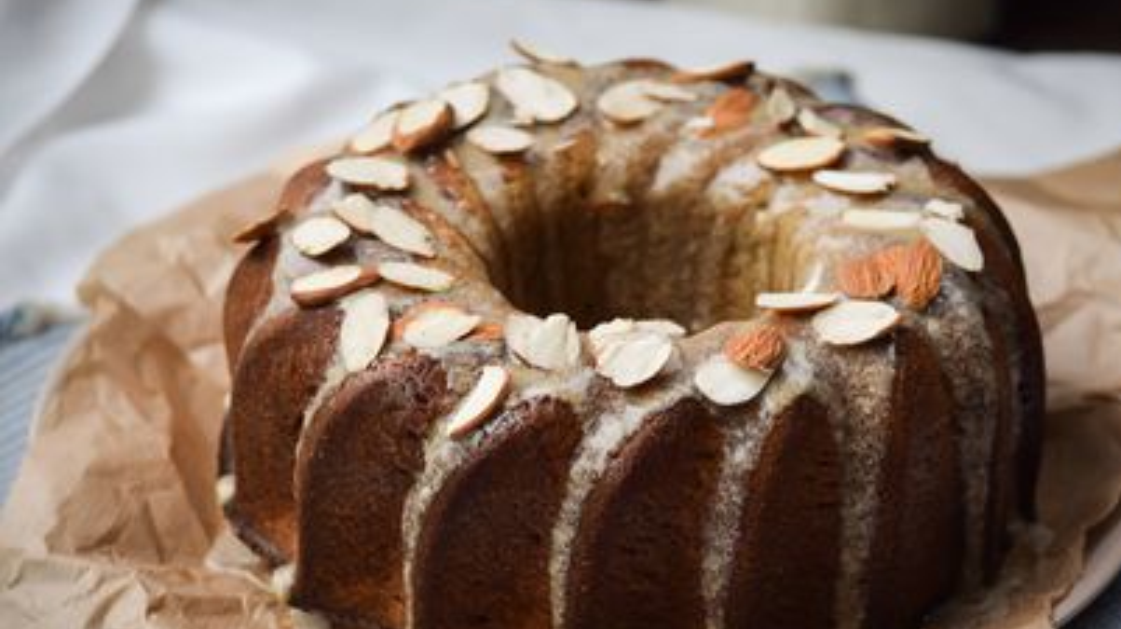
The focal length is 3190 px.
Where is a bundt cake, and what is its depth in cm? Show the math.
Pixel: (633, 378)
Opposite edges: (236, 378), (1041, 378)
Span in the image = 1041 - 236 = 805 px
Actual span ≈ 21.6 cm
Distance from the camera = focal length × actual span / span in the image = 3190 × 21.6 / 805 = 85.6 cm
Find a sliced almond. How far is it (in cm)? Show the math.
Pixel: (854, 322)
Opposite edges: (812, 325), (895, 314)
Span in the image = √((895 - 812)² + (325 - 314)²) = 84 px
Actual span ≈ 2.2 cm
Distance from the camera = focal length × actual span / span in the image = 3190 × 2.2 / 84 = 83.5 cm
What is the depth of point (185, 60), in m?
1.213
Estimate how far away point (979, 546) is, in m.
0.875
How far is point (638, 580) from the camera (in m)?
0.838
